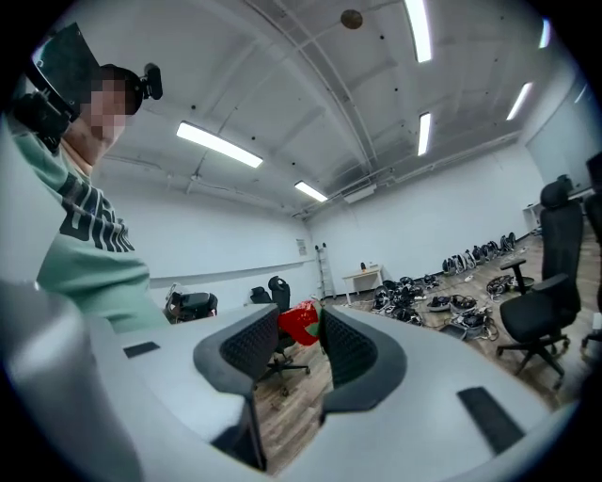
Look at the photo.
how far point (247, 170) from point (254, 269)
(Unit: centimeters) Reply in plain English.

The distance separating point (247, 170) and point (254, 269) is roughly 216.6 centimeters.

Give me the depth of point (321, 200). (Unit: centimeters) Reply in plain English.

The estimated depth of point (321, 200) from the camera is 372.7 centimeters.

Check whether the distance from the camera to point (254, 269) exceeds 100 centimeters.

Yep

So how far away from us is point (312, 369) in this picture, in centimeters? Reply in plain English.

The estimated depth of point (312, 369) from the camera is 133.9 centimeters.

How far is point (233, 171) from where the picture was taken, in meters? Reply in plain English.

Measured from the camera, point (233, 171) is 2.562 meters away.

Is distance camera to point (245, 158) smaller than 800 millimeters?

Nope

